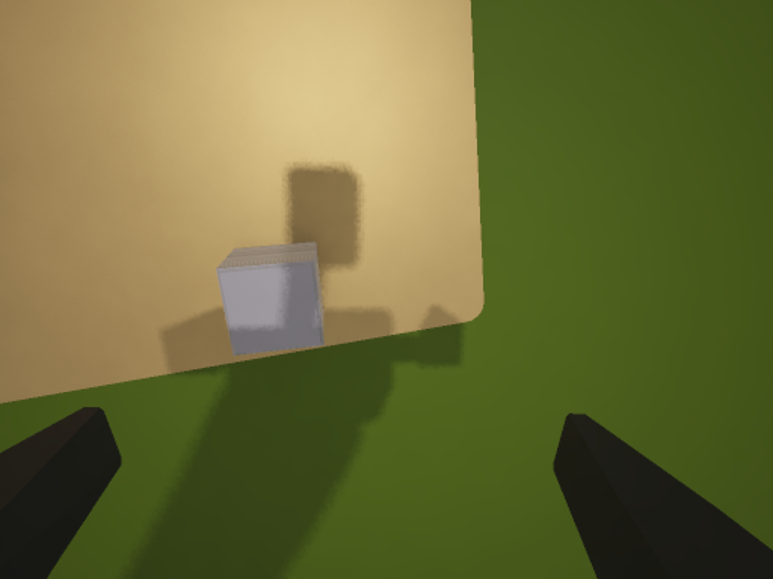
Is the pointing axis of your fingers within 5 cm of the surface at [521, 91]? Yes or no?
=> no
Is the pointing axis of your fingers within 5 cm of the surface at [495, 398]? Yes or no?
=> no
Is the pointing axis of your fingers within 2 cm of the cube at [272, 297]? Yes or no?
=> no
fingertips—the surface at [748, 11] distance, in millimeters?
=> 265 mm
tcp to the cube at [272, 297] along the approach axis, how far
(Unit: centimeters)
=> 7.9 cm
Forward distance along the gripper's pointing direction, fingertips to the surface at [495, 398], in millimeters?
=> 123 mm
